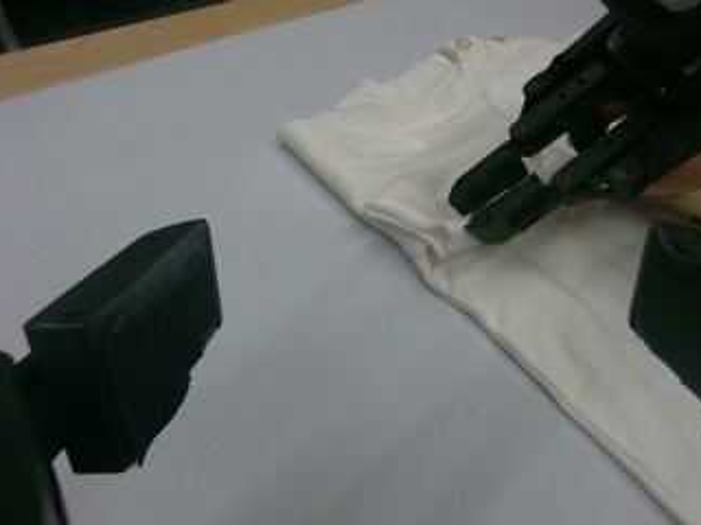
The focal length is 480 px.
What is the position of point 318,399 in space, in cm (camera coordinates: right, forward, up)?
(-1.3, 19.8, -5.7)

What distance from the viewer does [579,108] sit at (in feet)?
0.71

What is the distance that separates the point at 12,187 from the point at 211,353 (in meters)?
0.16

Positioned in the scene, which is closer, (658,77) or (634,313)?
(634,313)

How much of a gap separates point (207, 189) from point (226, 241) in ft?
0.14

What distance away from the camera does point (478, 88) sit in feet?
1.13

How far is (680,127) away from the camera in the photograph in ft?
0.58

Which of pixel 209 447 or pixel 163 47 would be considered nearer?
pixel 209 447

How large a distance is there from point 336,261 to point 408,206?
0.05 meters

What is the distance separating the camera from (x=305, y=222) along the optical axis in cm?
26.2

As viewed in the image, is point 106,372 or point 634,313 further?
point 634,313

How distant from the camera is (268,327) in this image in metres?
0.22

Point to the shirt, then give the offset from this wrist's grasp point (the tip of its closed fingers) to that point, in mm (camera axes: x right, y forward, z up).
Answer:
(539, 296), offset (80, 120, -21)

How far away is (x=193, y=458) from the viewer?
0.18 metres

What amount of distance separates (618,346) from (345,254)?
0.457ft

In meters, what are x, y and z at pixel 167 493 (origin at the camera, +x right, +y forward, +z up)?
(-0.065, 0.175, -0.083)

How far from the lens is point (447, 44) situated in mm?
370

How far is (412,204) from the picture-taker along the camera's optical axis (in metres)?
0.26
